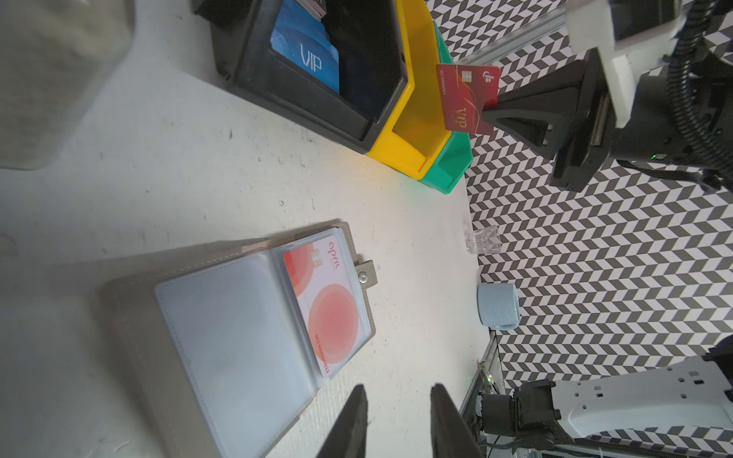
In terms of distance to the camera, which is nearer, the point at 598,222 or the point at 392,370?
the point at 392,370

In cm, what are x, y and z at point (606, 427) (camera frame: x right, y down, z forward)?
(32.1, 24.8, 38.1)

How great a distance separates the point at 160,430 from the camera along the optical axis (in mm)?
109

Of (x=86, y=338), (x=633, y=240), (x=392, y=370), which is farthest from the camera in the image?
(x=633, y=240)

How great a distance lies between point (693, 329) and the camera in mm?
590

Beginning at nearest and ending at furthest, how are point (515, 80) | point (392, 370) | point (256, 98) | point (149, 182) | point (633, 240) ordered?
point (149, 182)
point (256, 98)
point (392, 370)
point (633, 240)
point (515, 80)

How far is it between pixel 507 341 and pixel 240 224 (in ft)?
2.64

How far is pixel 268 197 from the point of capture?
6.73 inches

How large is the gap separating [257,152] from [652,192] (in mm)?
831

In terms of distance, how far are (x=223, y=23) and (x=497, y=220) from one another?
0.74m

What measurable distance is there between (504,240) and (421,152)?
52.8 cm

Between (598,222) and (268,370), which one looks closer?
(268,370)

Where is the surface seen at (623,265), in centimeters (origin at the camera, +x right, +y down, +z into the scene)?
(57.9, 3.7, 63.9)

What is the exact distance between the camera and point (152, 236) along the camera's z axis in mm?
115

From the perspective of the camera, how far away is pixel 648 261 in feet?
2.02

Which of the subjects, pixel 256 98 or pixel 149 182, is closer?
pixel 149 182

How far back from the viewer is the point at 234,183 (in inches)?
5.99

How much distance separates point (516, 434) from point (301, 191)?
50.0cm

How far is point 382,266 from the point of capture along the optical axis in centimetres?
28.5

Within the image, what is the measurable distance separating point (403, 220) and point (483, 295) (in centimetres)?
39.4

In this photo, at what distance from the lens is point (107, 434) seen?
96mm

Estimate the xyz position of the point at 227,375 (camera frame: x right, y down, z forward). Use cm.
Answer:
(-8.4, 6.1, 13.1)

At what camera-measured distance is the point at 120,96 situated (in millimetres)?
113
